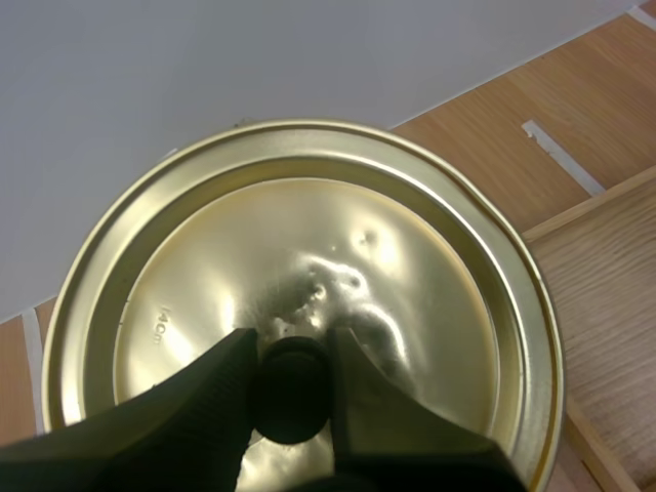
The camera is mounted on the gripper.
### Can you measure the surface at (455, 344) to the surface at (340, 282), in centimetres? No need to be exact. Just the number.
5

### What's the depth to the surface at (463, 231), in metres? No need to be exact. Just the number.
0.14

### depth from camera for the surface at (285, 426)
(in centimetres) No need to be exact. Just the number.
11

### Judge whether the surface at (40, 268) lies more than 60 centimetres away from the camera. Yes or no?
no

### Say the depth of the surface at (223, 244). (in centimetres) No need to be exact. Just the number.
15

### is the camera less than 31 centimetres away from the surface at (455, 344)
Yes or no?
yes

